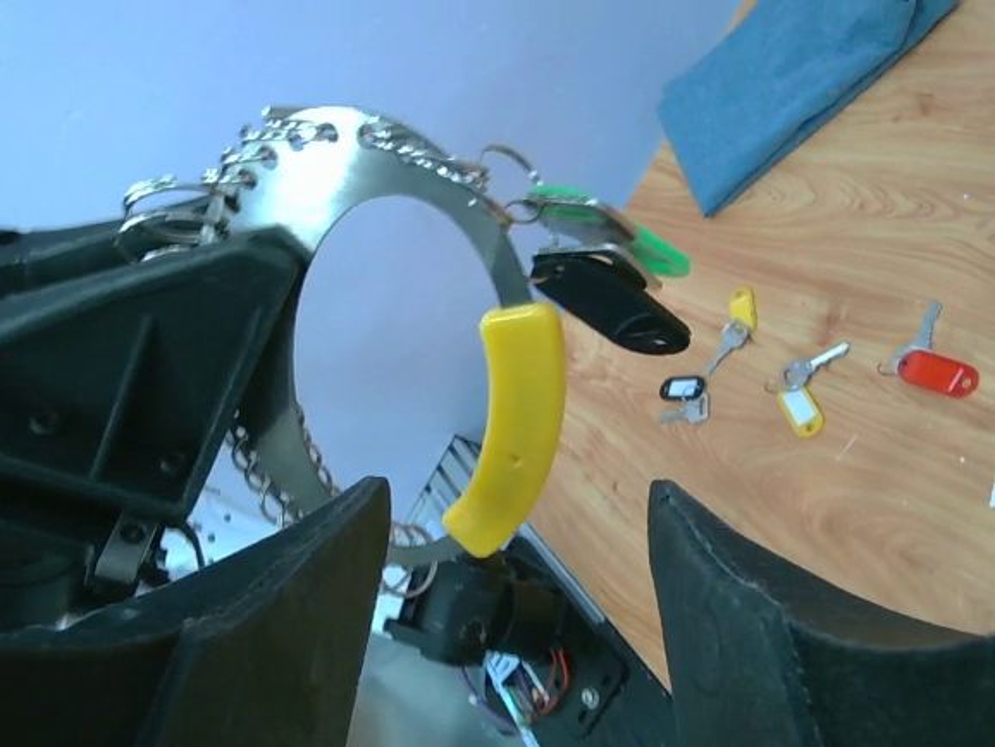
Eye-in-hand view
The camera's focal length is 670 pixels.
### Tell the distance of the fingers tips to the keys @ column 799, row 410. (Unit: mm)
Estimated at 380 millimetres.

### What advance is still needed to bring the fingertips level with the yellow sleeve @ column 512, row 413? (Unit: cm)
I'd say 1.3 centimetres.

